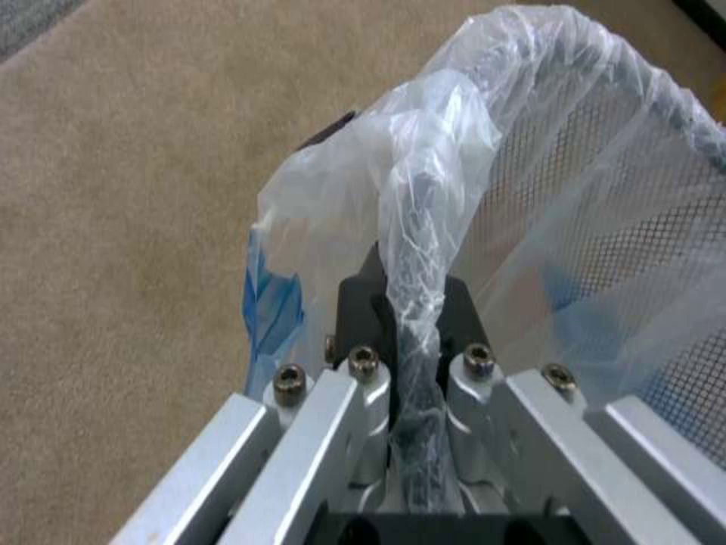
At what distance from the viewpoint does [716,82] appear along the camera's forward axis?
1083 mm

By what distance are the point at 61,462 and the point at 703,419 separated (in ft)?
1.59

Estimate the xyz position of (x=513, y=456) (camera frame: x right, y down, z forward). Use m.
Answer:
(0.034, 0.031, 0.082)

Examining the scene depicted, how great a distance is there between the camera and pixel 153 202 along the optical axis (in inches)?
17.11

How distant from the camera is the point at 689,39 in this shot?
1.12 meters

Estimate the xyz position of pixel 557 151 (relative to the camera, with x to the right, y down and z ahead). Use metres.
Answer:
(0.096, -0.045, 0.178)

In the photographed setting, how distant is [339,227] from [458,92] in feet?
0.20

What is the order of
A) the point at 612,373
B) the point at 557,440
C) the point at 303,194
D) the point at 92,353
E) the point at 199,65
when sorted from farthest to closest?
the point at 199,65 > the point at 92,353 > the point at 612,373 > the point at 303,194 > the point at 557,440

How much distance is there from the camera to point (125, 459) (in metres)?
0.35

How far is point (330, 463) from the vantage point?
7.4 cm

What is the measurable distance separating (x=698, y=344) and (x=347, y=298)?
19.5cm

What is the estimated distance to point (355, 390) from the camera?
0.276 ft

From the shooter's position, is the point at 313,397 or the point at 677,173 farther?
the point at 677,173

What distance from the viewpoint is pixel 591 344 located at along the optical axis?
0.22 m

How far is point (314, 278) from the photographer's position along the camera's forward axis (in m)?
0.17

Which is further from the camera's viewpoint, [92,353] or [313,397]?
[92,353]

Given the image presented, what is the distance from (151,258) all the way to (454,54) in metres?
0.40

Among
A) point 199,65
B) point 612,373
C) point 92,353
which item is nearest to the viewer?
point 612,373

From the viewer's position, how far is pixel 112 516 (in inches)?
13.14

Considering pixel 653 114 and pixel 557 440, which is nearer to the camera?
pixel 557 440

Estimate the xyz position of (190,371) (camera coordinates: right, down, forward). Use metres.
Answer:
(-0.183, 0.079, 0.393)

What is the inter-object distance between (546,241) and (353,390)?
17.1 cm

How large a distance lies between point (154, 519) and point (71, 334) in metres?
0.40
